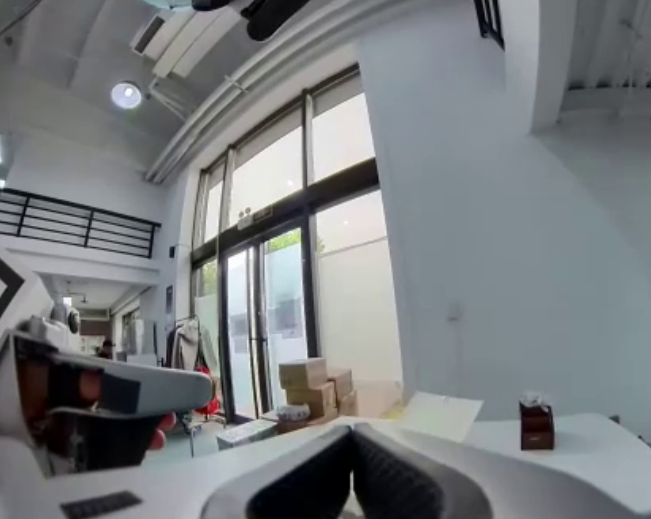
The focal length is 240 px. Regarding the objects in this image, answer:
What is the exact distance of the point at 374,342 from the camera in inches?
74.76

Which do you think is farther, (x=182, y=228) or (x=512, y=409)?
(x=182, y=228)

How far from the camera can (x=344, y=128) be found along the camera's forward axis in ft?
9.05

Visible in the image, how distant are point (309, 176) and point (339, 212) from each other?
65.5cm

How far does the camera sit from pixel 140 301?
4.82 meters

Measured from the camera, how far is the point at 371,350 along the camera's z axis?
6.229ft

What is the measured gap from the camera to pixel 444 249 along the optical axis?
56.99 inches

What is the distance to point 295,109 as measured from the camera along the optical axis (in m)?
3.44

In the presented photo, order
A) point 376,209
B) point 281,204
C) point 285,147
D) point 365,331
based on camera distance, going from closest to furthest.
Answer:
1. point 365,331
2. point 376,209
3. point 281,204
4. point 285,147

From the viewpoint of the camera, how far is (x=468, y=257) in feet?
4.42

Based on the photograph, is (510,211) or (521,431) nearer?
(521,431)

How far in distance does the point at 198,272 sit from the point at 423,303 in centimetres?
371.7

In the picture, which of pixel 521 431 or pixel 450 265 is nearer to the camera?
pixel 521 431

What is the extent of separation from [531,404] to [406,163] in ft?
5.69

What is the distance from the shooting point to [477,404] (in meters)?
0.56

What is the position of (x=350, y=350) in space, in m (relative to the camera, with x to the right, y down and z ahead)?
(0.222, 0.814, 2.016)

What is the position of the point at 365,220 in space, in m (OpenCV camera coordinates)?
(0.371, -0.374, 2.264)

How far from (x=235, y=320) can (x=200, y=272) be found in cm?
137.3

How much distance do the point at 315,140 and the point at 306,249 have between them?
151.2 cm

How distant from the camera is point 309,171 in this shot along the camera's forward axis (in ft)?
9.16

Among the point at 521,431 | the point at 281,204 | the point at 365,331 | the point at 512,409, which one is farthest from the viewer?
the point at 281,204

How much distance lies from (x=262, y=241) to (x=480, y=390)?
108.16 inches

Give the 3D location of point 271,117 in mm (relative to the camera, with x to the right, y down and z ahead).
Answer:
(-890, -2316, 3713)
